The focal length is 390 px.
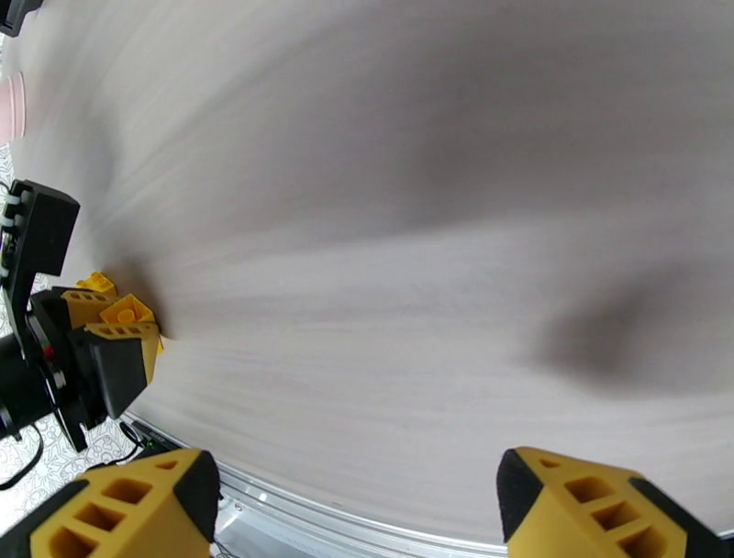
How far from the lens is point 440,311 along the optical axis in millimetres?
121

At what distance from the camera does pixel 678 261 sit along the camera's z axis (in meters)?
0.07

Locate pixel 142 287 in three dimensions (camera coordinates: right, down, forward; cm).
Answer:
(-14.9, 0.3, 22.9)

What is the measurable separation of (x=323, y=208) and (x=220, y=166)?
0.05 meters

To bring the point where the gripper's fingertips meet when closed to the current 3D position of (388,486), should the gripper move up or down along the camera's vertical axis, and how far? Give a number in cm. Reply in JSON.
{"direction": "down", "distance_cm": 5.8}

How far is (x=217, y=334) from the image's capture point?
7.74 inches

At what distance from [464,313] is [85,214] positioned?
0.951 ft

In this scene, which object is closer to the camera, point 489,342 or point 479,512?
point 489,342

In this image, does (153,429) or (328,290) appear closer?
(328,290)

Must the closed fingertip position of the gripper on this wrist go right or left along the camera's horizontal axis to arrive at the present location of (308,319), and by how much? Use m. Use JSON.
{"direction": "left", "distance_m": 0.024}

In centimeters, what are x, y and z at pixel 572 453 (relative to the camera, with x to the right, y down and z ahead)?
(7.8, 6.4, 11.7)

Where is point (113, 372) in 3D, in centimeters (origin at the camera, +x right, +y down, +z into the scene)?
(-14.8, 5.2, 18.6)

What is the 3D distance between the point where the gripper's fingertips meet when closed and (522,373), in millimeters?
58

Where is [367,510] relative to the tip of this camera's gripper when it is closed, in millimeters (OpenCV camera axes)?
(0, 92, 119)

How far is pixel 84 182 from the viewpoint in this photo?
0.22m

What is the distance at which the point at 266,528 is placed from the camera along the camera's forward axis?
0.34 meters

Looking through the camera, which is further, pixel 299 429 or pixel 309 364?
pixel 299 429

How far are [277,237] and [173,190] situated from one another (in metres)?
0.07

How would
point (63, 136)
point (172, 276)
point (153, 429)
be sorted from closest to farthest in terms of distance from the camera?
1. point (172, 276)
2. point (63, 136)
3. point (153, 429)

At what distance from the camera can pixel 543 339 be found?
0.11 m

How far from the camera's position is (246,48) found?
111 mm

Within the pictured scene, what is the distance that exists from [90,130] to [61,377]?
15.9 centimetres

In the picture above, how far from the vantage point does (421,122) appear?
0.10m

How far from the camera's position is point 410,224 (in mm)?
113

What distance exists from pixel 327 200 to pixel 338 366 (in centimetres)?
7.0

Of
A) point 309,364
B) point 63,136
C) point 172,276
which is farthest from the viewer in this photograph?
point 63,136

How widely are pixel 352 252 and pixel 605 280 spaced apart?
0.08 metres
